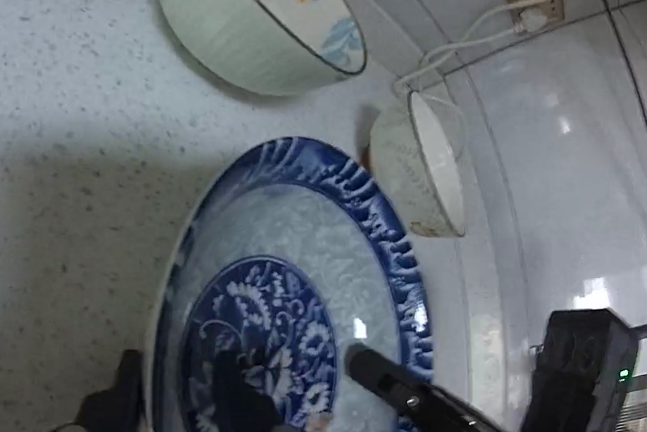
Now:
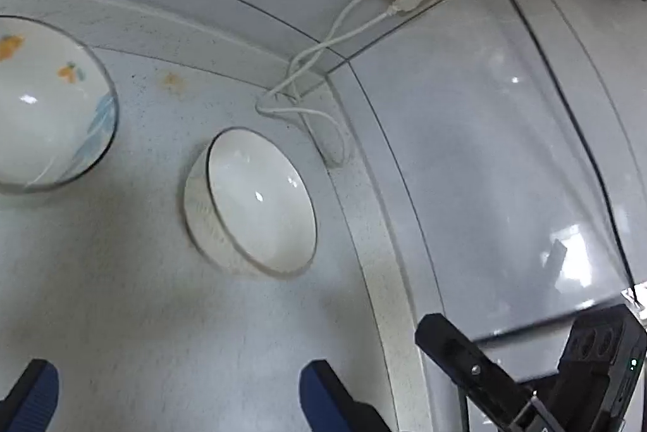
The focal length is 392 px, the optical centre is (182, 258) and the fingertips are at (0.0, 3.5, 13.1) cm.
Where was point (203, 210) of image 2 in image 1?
[404, 154]
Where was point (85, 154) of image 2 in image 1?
[335, 61]
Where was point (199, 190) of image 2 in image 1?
[400, 136]
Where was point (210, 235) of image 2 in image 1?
[405, 177]
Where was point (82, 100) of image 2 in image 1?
[315, 17]
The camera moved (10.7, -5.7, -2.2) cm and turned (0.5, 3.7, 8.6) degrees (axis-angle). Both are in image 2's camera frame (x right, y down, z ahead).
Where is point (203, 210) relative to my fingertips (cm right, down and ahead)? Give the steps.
Match in image 1: (404, 154)
Lens distortion: too large to triangulate
Depth by eye ~ 25.9 cm
Right of the camera = (x - centre x) * depth / focal length = (203 - 182) * 25.9 / 392 = 1.4 cm
Down from the camera = (y - centre y) * depth / focal length = (210 - 258) * 25.9 / 392 = -3.2 cm
Offset = (right, down, depth) - fingertips = (1.4, -3.2, 25.9) - (0.0, 3.5, 13.1) = (1.4, -6.7, 12.8) cm
Between the fingers? no
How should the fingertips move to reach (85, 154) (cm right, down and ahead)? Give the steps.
Match in image 1: (335, 61)
Lens distortion: too large to triangulate
Depth by eye ~ 21.4 cm
Right of the camera ~ -5.6 cm
Down from the camera ~ -5.9 cm
Offset = (right, down, depth) - fingertips = (-5.6, -5.9, 21.4) - (0.0, 3.5, 13.1) = (-5.6, -9.4, 8.3) cm
Between the fingers? no
